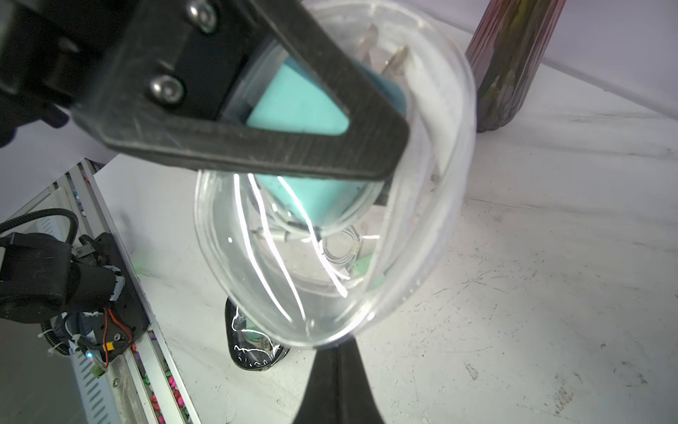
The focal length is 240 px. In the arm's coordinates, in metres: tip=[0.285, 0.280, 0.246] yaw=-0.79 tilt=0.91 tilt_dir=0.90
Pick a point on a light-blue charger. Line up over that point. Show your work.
Light-blue charger: pixel (300, 110)
Where the gripper would land: (363, 331)
Error right in the image ≈ -0.002 m
Error up in the image ≈ 0.057 m
Image right, in the arm's axes = (cos(yaw), sin(yaw)) = (cos(-0.79), sin(-0.79)) = (0.704, -0.710)
Image up, in the arm's axes = (-sin(yaw), cos(yaw)) = (0.710, 0.704)
Move = error right * image right + error up * image up = -0.002 * (0.704, -0.710) + 0.057 * (0.710, 0.704) = (0.039, 0.042) m
New position = tip + move = (0.285, 0.280) + (0.039, 0.042) = (0.324, 0.322) m
Distance to move = sqrt(0.039^2 + 0.042^2) = 0.057 m
Lined up before moving (within 0.02 m)? 0.057 >= 0.02, so no
